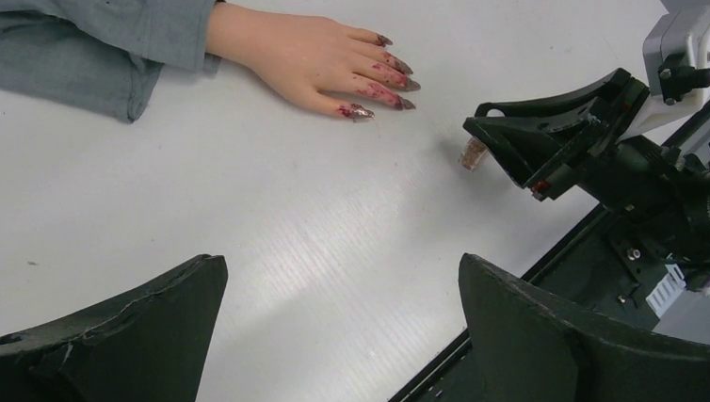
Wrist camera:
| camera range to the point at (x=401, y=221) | 16.1 inches. |
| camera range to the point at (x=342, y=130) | 16.2 inches. |
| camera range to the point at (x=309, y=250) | 14.8 inches. |
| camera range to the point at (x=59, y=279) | 12.4 inches. |
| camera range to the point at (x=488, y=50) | 19.2 inches. |
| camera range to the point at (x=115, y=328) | 3.1 inches. |
